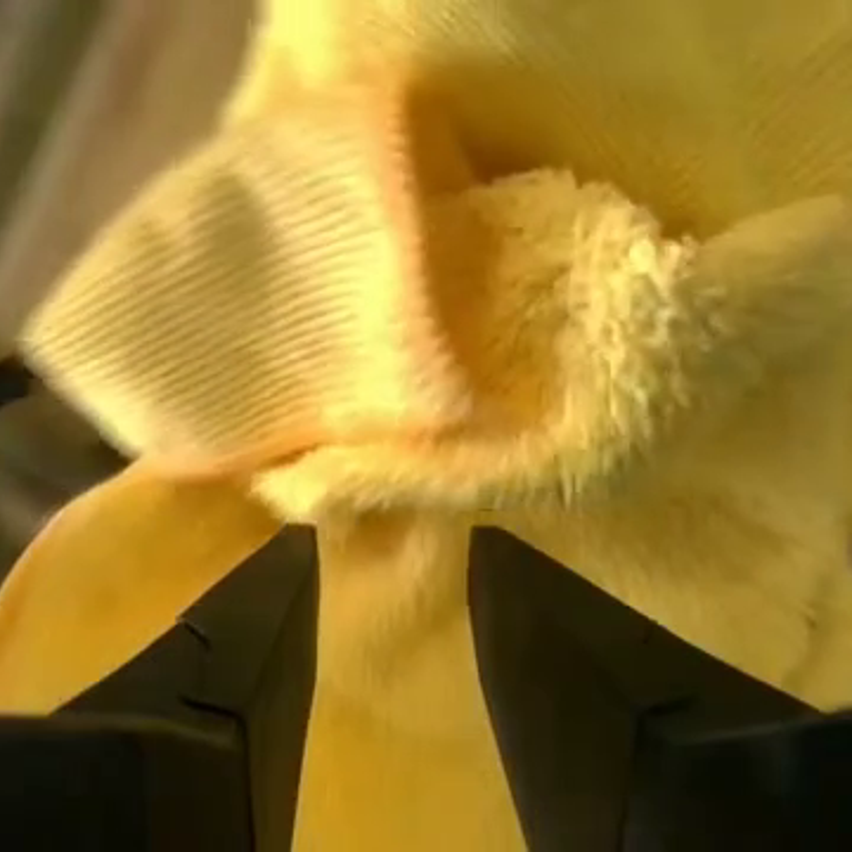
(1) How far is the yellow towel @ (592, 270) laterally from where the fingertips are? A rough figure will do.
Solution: 26 millimetres right, roughly.
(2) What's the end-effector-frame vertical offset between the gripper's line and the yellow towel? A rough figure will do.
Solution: Offset is 40 millimetres up.
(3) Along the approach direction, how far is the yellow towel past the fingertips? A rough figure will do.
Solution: Looks like 10 millimetres.
